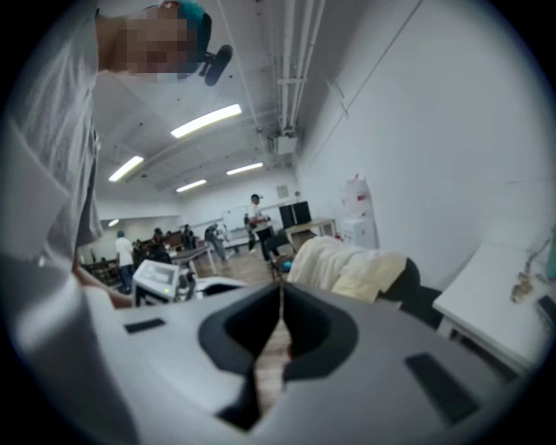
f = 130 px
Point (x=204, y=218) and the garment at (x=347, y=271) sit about 609 cm from each other.
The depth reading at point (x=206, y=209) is 520 cm.
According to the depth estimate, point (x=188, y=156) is 337 cm from the camera.
